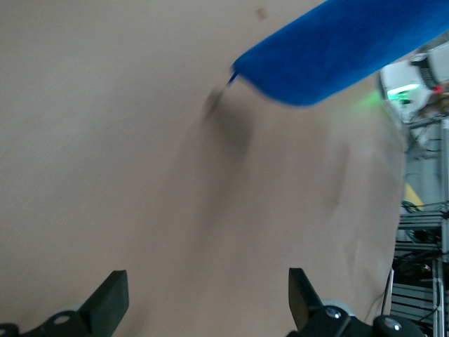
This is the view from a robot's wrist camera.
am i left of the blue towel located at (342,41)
yes
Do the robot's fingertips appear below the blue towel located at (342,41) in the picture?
yes
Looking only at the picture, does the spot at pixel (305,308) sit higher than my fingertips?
no
